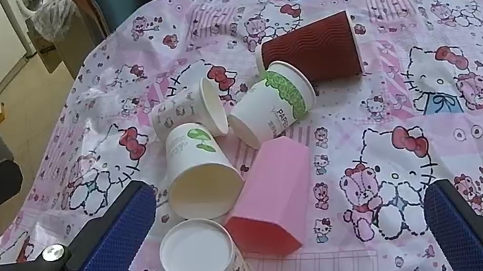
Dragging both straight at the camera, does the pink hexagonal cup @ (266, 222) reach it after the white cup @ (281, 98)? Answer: no
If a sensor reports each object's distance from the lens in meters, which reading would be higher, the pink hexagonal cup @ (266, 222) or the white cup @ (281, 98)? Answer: the white cup
